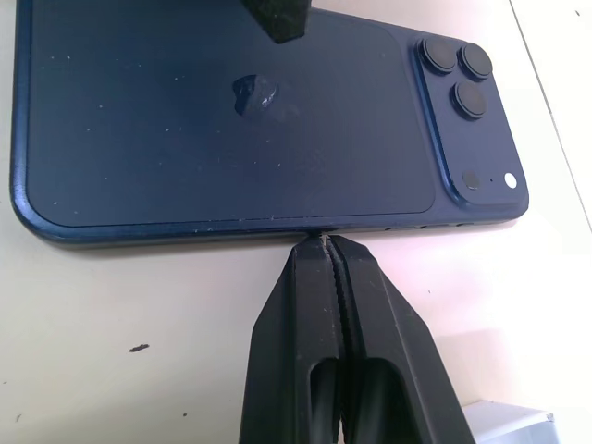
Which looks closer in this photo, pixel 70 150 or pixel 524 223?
pixel 70 150

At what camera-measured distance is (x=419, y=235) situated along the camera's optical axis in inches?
4.88

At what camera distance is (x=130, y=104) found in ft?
0.291

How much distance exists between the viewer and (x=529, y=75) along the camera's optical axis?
0.184 meters

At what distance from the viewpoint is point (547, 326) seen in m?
0.137

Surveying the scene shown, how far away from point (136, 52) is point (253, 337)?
78mm

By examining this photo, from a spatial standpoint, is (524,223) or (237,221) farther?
(524,223)

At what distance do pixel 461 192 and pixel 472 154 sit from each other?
19mm

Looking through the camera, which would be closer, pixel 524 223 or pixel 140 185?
pixel 140 185

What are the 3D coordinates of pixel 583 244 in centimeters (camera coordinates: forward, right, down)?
(16.0, 13.0, 1.0)

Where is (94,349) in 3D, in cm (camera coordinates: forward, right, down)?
(8.6, -4.7, 3.1)

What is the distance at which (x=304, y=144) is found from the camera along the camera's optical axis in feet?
0.337

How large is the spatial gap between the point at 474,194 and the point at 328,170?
0.182 feet

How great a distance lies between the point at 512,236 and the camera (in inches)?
5.71

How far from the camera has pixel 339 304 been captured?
69mm

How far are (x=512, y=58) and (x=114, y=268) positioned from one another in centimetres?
20.4

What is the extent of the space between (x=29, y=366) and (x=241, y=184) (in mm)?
64

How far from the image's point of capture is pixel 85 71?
87 mm

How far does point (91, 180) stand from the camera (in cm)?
8.1

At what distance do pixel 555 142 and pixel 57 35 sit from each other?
0.206m

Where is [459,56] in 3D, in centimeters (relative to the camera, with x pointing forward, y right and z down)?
(14.2, 6.6, -6.5)
